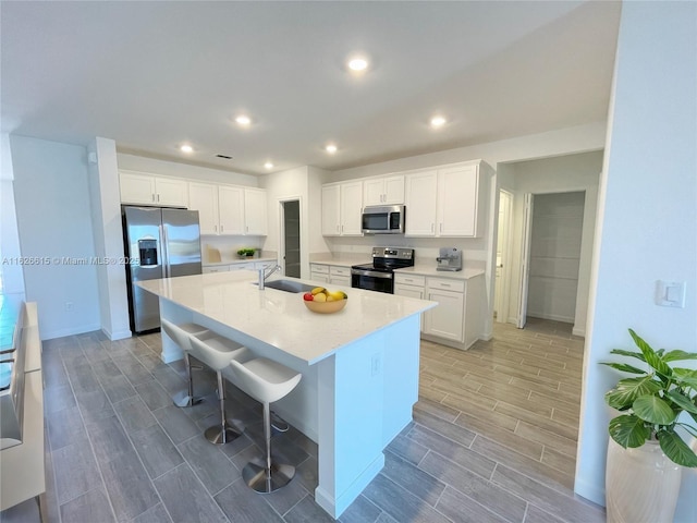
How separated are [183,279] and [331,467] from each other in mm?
2558

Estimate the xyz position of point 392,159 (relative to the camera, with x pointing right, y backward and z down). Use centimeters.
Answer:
(70, -464, -162)

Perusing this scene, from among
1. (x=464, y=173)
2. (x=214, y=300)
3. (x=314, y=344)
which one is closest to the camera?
(x=314, y=344)

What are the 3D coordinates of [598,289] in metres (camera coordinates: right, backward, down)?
(1.26, -1.47, 0.14)

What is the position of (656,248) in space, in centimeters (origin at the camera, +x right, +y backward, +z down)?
(140, -133, -6)

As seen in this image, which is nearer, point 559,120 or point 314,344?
point 314,344

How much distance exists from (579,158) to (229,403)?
5.09 meters

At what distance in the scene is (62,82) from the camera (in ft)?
7.30

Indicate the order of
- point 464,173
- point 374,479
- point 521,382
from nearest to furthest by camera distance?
point 374,479
point 521,382
point 464,173

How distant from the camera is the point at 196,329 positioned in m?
2.46

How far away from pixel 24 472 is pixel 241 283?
1.92 meters

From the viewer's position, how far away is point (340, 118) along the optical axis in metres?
2.94

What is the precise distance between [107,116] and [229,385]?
9.56 ft

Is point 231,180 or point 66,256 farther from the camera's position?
point 231,180

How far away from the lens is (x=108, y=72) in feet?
6.89

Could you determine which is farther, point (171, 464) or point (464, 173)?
point (464, 173)

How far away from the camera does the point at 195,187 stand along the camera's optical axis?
4781 mm

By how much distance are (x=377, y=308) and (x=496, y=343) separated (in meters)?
2.58

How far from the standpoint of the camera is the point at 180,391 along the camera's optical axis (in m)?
2.63

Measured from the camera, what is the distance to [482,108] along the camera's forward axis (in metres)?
2.69

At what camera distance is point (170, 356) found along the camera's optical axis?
3229 millimetres

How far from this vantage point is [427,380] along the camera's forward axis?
2.88m

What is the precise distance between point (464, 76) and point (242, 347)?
2.51m
